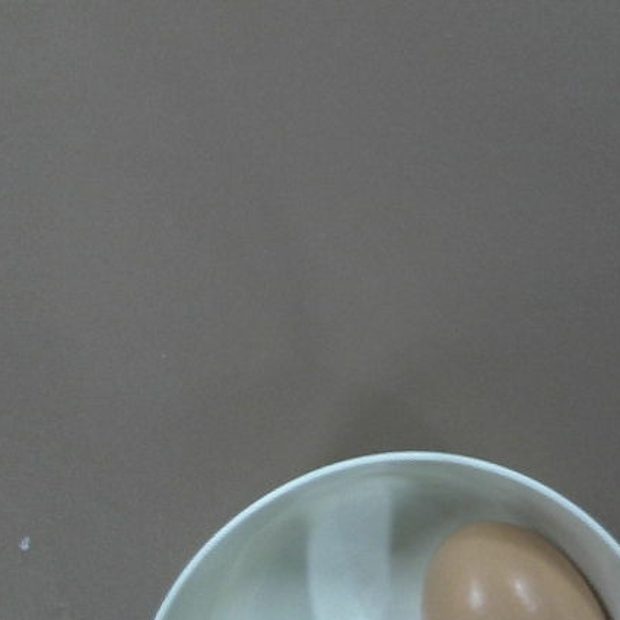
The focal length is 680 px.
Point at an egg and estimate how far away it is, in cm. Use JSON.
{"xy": [506, 600], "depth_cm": 15.8}
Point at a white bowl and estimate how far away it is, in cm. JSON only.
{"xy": [310, 581], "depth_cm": 18.4}
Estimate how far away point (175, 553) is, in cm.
19.3
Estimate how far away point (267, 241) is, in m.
0.202
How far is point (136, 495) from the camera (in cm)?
19.4
